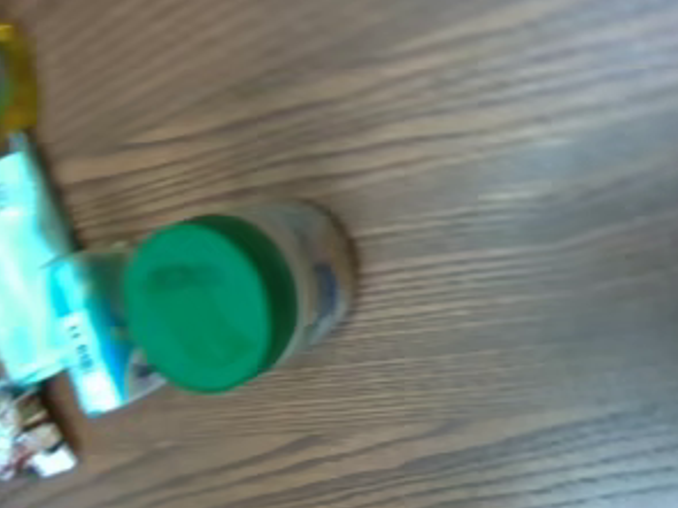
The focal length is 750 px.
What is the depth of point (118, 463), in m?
0.435
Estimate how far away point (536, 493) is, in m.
0.330
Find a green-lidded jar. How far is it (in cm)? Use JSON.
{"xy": [242, 279], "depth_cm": 26.6}
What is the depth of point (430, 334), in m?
0.332
